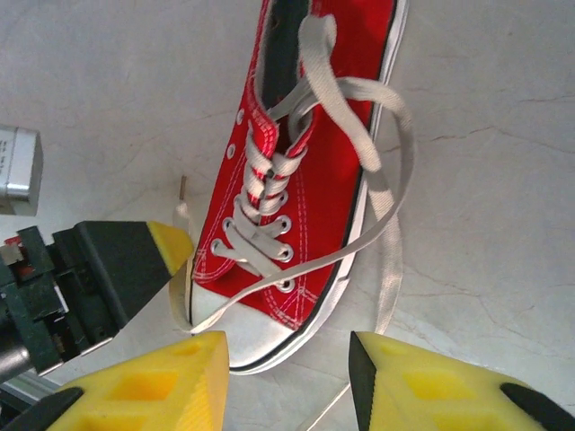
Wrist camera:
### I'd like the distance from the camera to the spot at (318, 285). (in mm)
189 mm

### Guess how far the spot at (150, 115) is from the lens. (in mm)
263 mm

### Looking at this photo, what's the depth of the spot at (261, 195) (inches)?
6.8 in

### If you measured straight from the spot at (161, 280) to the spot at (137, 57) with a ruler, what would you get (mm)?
174 mm

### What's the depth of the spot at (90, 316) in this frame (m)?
0.175 m

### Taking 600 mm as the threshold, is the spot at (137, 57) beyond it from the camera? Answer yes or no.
no

